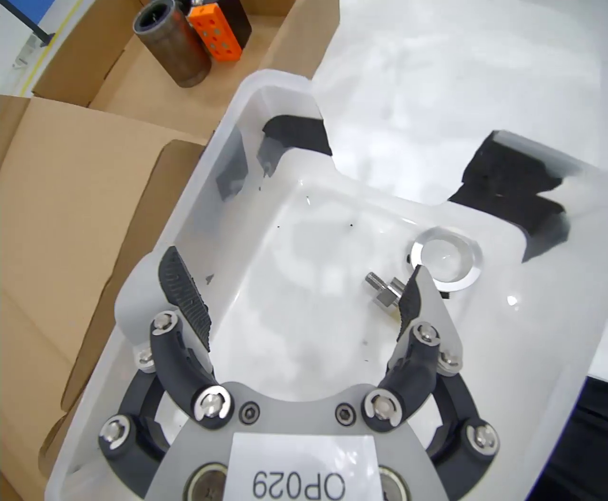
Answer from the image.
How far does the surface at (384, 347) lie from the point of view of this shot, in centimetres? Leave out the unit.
17.8
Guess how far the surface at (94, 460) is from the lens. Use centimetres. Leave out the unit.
13.2
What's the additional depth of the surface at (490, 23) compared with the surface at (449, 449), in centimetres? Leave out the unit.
14.1
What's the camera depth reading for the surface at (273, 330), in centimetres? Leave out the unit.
19.6
